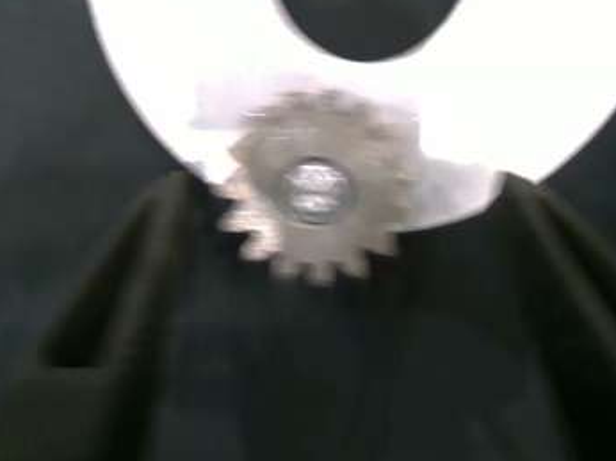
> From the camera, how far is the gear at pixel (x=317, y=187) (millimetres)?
Close to 115 mm.
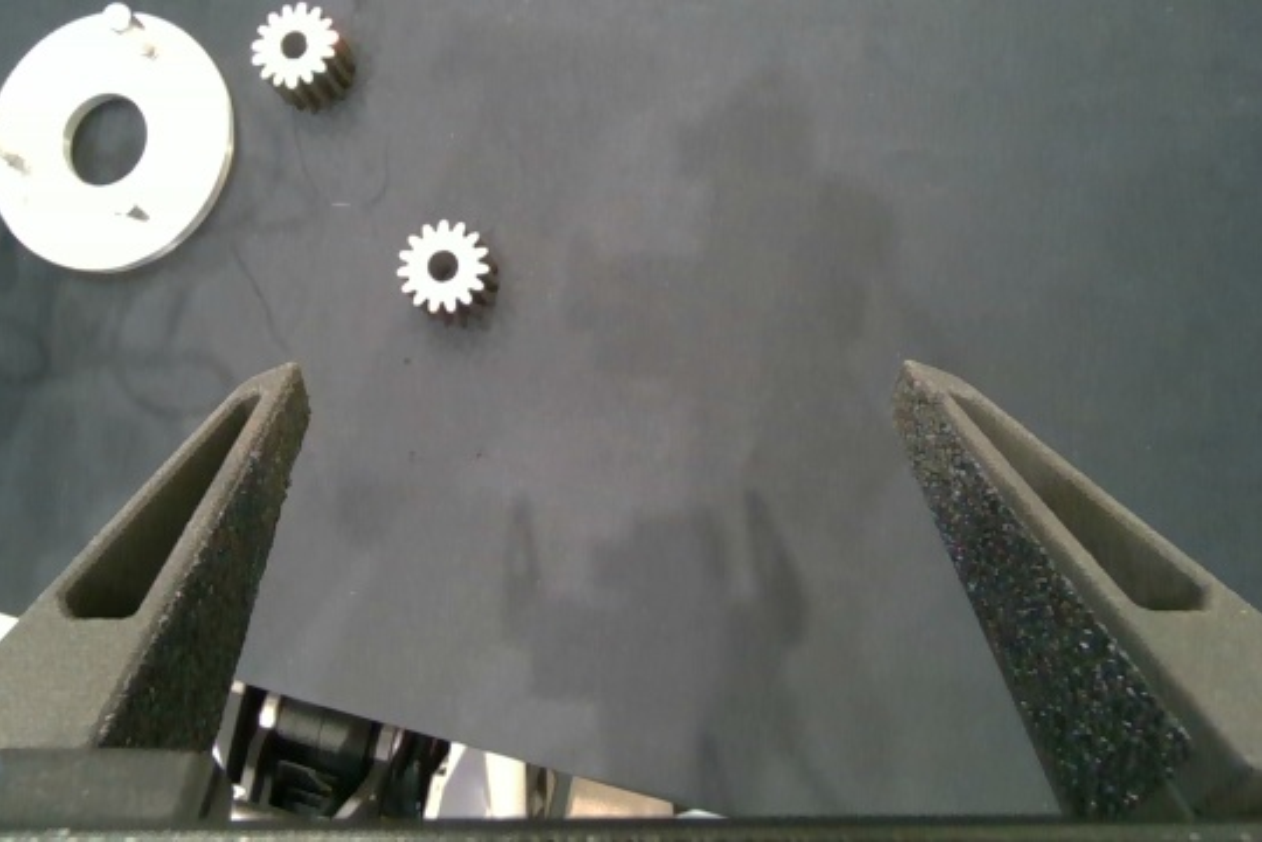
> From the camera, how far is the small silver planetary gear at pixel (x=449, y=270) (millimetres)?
Close to 352 mm.
